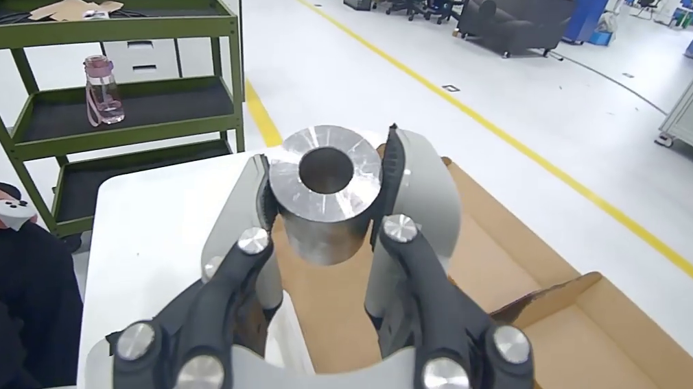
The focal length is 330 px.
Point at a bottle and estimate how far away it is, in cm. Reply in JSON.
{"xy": [103, 98], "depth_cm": 103.4}
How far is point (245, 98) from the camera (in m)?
2.03
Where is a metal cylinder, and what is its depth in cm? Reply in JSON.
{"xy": [311, 208], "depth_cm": 10.4}
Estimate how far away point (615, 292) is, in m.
0.44
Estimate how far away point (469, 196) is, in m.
0.64
